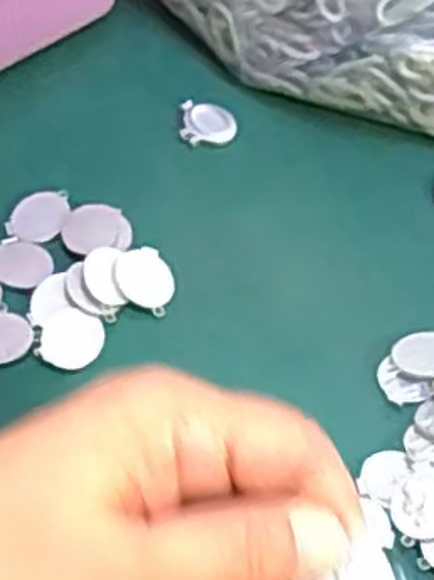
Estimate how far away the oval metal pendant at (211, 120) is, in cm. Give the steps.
Edge pixels: (179, 129), (237, 128)
True size ≈ 2.5 cm
Apparent size = √((237 - 179)² + (129 - 128)²) = 58 px
Focal length ≈ 960 px
Distance = focal length × true size / apparent size = 960 × 2.5 / 58 = 41.4 cm
